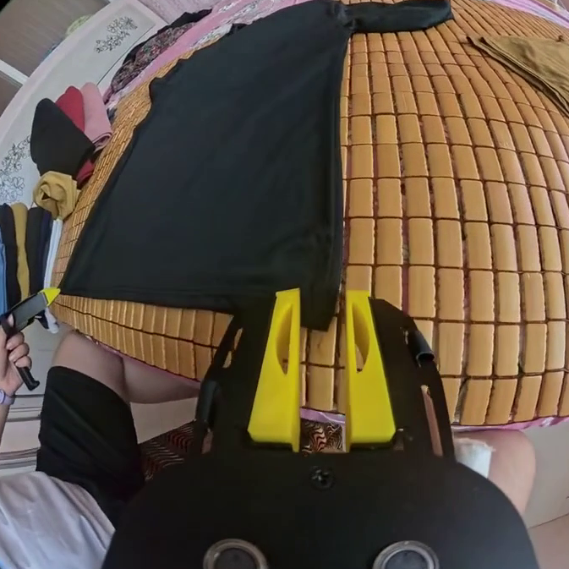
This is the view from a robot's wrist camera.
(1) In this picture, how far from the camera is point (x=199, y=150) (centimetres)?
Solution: 29.9
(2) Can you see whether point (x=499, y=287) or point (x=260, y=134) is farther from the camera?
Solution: point (x=260, y=134)
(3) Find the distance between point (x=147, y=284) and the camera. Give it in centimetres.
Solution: 28.5
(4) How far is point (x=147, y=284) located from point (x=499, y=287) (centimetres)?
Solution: 37.1
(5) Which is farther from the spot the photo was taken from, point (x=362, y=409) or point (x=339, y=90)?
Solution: point (x=339, y=90)
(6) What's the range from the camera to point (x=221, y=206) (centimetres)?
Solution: 25.5
